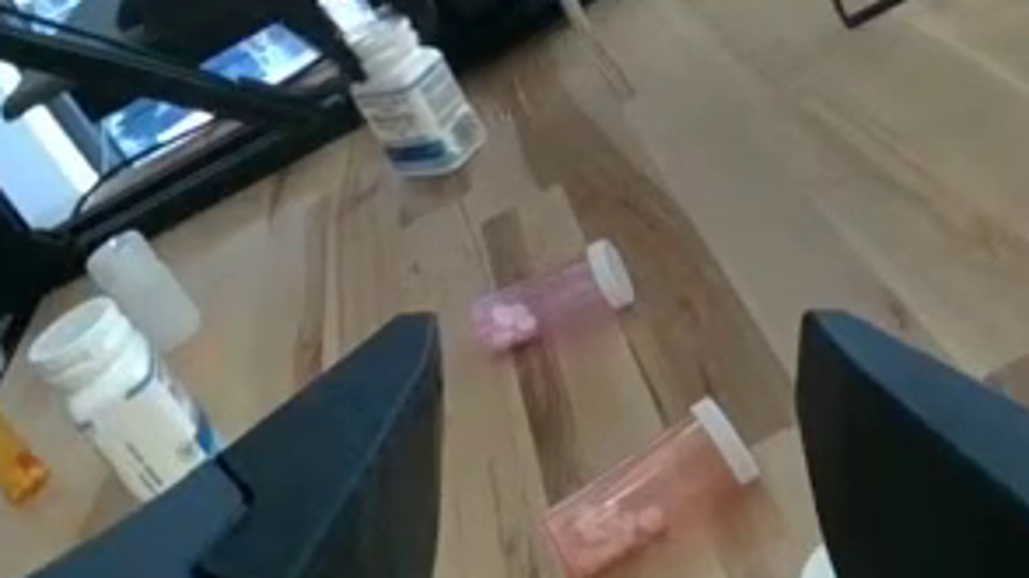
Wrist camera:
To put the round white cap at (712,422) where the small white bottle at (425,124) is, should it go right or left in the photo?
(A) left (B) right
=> A
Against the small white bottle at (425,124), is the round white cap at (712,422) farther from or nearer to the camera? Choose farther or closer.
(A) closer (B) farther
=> A
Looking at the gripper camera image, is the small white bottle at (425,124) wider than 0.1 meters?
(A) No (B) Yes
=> A
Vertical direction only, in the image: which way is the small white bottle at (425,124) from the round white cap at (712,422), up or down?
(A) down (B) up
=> B
